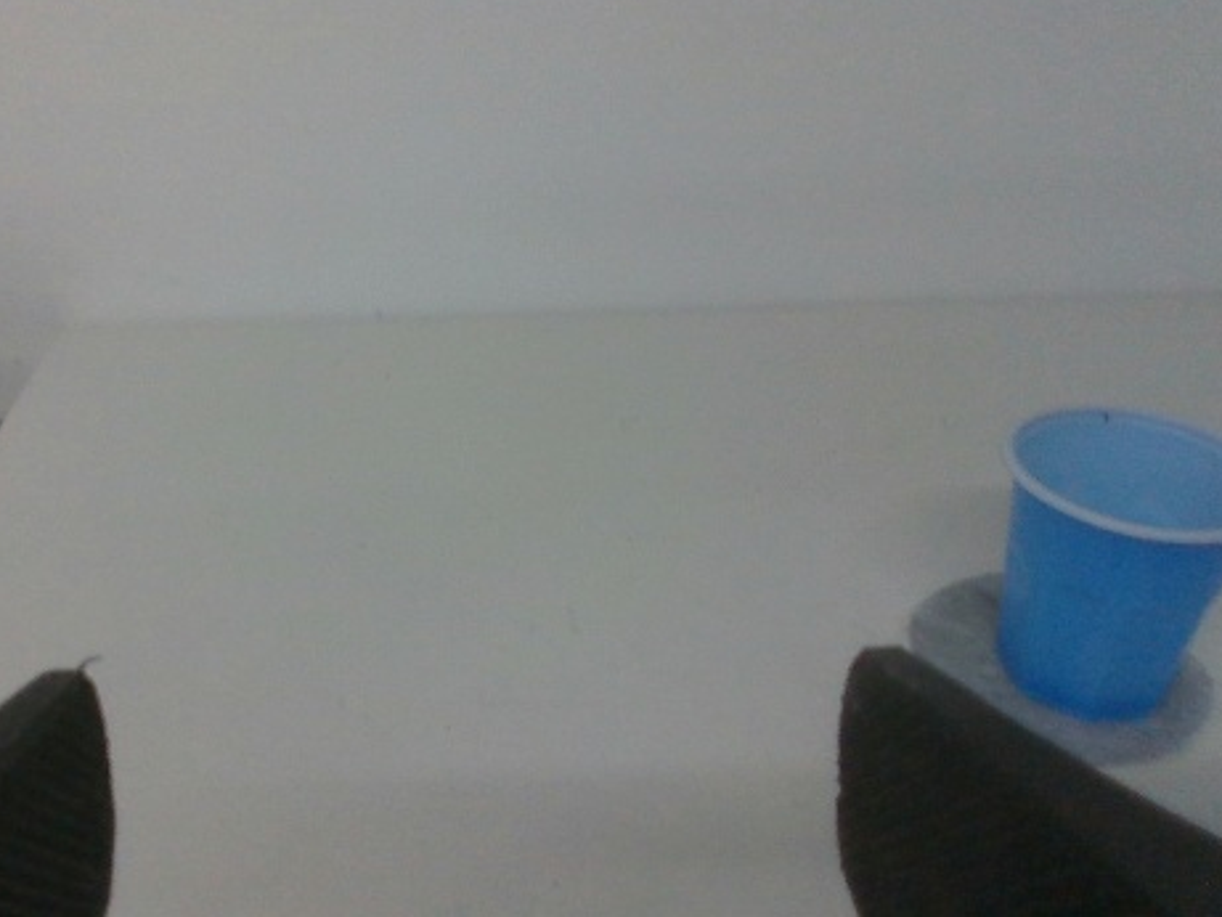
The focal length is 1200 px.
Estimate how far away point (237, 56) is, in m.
0.57
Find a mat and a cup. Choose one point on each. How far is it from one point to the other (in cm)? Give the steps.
Mat: pixel (958, 621), depth ≈ 40.6 cm
Cup: pixel (1125, 565), depth ≈ 32.2 cm
Offset in the image plane ≈ 2.9 cm
Depth offset = 40.6 - 32.2 = 8.4 cm
Distance = √(offset in the image plane² + depth offset²) = √(2.9² + 8.4²) = 8.9 cm
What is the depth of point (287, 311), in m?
0.64
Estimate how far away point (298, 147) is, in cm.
59.1
